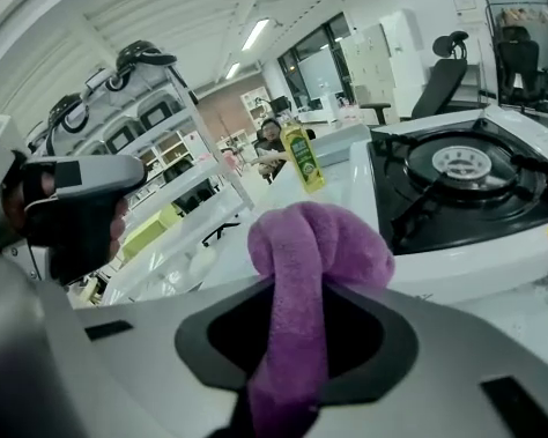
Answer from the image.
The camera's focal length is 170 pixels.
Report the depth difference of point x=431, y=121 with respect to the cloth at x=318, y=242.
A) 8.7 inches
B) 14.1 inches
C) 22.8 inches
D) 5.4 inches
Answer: A
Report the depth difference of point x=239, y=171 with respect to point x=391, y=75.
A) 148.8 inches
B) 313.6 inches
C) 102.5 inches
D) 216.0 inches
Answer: C
